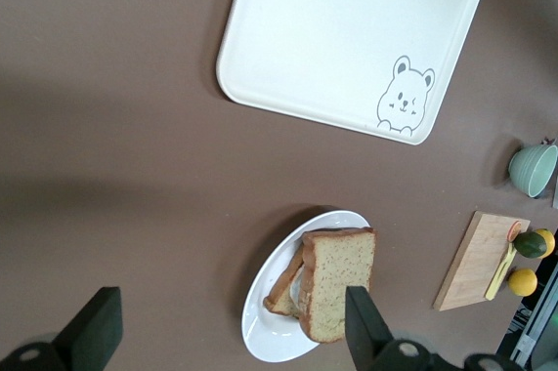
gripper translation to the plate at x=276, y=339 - right by 33 millimeters / down by 215 millimeters / forward by 315 millimeters
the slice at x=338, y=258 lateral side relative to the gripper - right
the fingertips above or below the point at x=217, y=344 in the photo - above
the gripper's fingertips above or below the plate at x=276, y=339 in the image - above
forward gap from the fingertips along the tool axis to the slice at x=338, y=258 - 289 millimeters
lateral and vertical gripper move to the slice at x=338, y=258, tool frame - right by 108 millimeters / down by 94 millimeters
